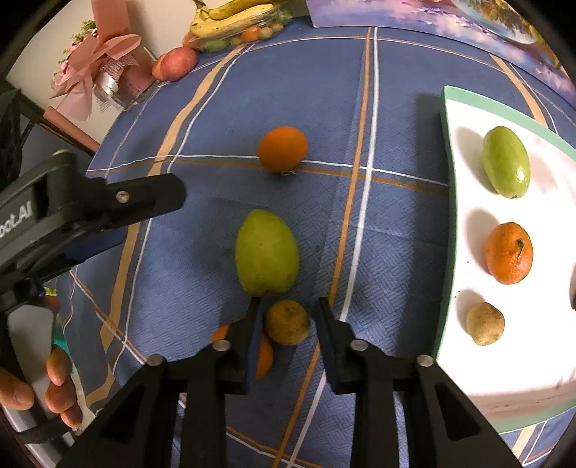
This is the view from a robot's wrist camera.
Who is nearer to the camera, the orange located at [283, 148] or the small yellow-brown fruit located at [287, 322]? The small yellow-brown fruit.
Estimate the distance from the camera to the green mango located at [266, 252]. 113 mm.
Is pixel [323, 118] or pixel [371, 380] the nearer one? Pixel [371, 380].
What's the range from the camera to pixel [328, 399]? 110 mm.
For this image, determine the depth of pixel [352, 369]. 67 mm.
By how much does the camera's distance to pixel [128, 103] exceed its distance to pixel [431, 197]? 226 mm.
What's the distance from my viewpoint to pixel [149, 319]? 171 mm.
